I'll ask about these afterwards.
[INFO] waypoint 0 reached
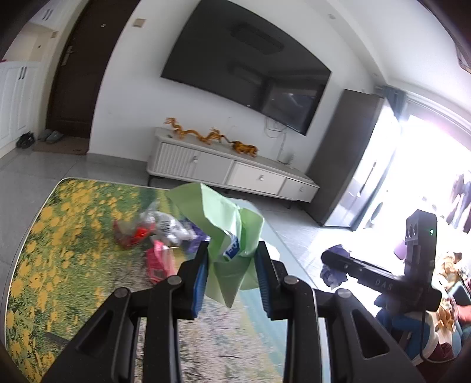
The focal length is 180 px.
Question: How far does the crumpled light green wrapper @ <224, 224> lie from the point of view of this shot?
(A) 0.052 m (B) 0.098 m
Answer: (B)

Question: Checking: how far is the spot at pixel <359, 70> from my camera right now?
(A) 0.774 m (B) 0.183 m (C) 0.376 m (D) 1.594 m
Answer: (D)

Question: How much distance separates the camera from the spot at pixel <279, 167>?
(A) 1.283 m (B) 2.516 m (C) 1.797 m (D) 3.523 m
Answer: (C)

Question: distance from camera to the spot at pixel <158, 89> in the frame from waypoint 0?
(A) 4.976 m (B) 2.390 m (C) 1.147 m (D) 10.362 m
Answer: (C)

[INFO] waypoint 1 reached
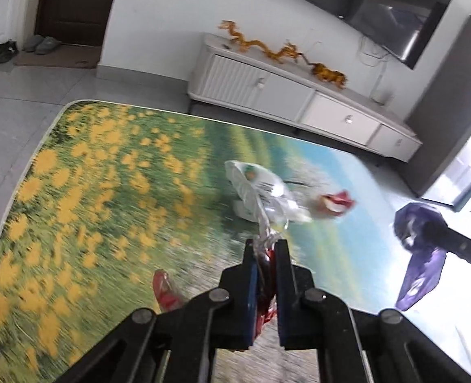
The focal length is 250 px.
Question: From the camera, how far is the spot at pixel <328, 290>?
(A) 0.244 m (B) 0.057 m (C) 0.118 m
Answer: (A)

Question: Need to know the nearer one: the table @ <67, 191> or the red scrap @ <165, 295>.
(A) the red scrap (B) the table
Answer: (A)

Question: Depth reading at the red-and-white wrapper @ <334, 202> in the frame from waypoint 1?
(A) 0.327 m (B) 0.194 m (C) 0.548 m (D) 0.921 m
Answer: (A)

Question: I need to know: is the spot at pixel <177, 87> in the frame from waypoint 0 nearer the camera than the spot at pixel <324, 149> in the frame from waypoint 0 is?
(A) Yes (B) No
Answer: (A)

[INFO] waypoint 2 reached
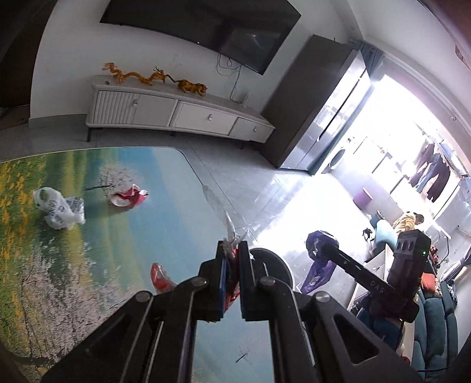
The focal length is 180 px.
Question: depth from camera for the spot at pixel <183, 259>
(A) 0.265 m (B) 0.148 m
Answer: (A)

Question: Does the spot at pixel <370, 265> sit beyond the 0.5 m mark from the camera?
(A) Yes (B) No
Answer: (A)

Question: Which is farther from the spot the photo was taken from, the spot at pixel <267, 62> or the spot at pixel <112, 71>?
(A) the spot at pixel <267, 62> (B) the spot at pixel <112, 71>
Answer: (A)

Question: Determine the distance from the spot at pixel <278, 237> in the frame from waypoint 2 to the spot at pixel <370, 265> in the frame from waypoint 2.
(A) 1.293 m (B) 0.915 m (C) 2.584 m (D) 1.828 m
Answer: (B)

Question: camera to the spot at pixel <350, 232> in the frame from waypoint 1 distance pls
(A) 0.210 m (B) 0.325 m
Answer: (B)

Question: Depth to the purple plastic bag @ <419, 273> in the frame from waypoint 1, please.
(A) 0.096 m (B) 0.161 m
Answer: (B)

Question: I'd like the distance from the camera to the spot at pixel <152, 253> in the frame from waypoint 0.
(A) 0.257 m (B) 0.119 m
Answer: (A)

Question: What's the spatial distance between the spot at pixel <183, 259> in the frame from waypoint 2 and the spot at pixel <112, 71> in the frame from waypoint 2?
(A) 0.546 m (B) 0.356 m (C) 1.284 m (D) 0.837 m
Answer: (C)

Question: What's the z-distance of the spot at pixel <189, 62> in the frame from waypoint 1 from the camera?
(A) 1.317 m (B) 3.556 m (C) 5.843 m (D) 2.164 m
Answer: (A)

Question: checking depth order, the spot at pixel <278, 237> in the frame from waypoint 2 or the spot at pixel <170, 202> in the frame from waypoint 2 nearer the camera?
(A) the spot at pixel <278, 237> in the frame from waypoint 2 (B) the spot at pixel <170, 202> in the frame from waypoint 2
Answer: (B)

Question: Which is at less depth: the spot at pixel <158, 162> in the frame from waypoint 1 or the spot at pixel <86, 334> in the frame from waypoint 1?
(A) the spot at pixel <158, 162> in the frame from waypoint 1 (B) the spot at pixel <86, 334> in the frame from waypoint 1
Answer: (B)

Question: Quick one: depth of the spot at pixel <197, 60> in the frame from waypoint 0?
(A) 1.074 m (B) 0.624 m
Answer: (A)

